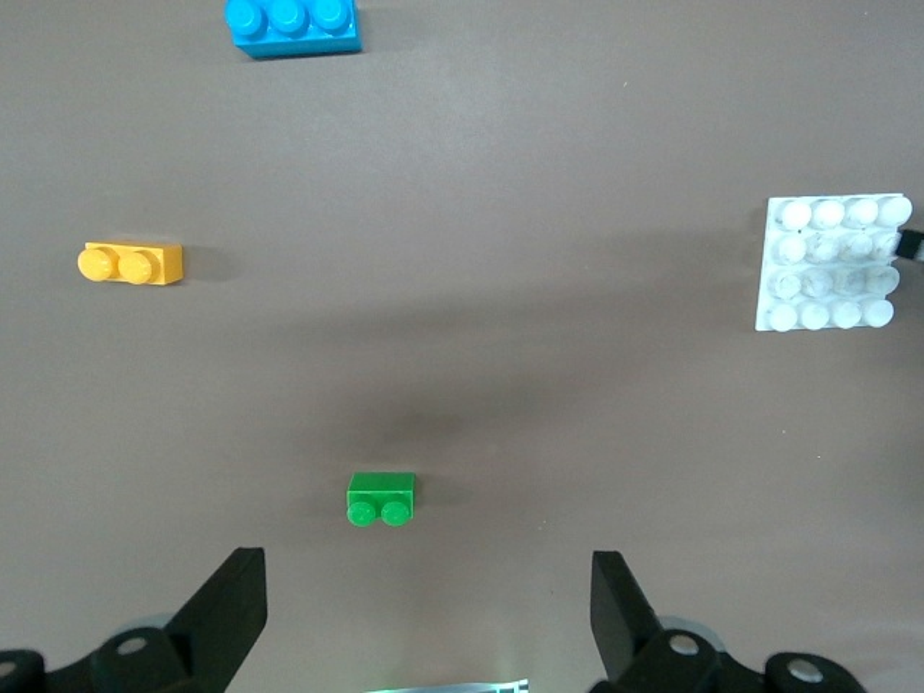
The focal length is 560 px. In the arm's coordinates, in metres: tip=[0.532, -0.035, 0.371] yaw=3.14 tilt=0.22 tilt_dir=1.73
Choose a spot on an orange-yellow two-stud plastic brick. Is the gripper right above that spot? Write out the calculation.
Orange-yellow two-stud plastic brick: pixel (152, 263)
Spot straight below the gripper: (439, 299)
Error right in the image ≈ -0.237 m
Error up in the image ≈ 0.048 m
Image right, in the arm's axes = (cos(yaw), sin(yaw)) = (cos(3.14), sin(3.14)) = (-1.000, 0.002)
Image up, in the arm's axes = (-sin(yaw), cos(yaw)) = (-0.002, -1.000)
Move = error right × image right + error up × image up = -0.237 × (-1.000, 0.002) + 0.048 × (-0.002, -1.000) = (0.237, -0.048) m
Goal = tip + move = (0.532, -0.035) + (0.237, -0.048) = (0.769, -0.083) m
Length of the move = √(0.237² + (-0.048)²) = 0.242 m
Lined up (within 0.02 m)? 0.242 ≥ 0.02, so no
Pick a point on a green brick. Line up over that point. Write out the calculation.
Green brick: pixel (377, 494)
Spot straight below the gripper: (439, 299)
Error right in the image ≈ -0.068 m
Error up in the image ≈ -0.183 m
Image right, in the arm's axes = (cos(yaw), sin(yaw)) = (cos(3.14), sin(3.14)) = (-1.000, 0.002)
Image up, in the arm's axes = (-sin(yaw), cos(yaw)) = (-0.002, -1.000)
Move = error right × image right + error up × image up = -0.068 × (-1.000, 0.002) + (-0.183) × (-0.002, -1.000) = (0.068, 0.183) m
Goal = tip + move = (0.532, -0.035) + (0.068, 0.183) = (0.600, 0.148) m
Length of the move = √(0.068² + 0.183²) = 0.195 m
Already lined up (within 0.02 m)? 0.195 ≥ 0.02, so no
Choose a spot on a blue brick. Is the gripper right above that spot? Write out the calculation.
Blue brick: pixel (267, 28)
Spot straight below the gripper: (439, 299)
Error right in the image ≈ -0.123 m
Error up in the image ≈ 0.222 m
Image right, in the arm's axes = (cos(yaw), sin(yaw)) = (cos(3.14), sin(3.14)) = (-1.000, 0.002)
Image up, in the arm's axes = (-sin(yaw), cos(yaw)) = (-0.002, -1.000)
Move = error right × image right + error up × image up = -0.123 × (-1.000, 0.002) + 0.222 × (-0.002, -1.000) = (0.123, -0.222) m
Goal = tip + move = (0.532, -0.035) + (0.123, -0.222) = (0.655, -0.257) m
Length of the move = √(0.123² + (-0.222)²) = 0.254 m
Lined up (within 0.02 m)? 0.254 ≥ 0.02, so no
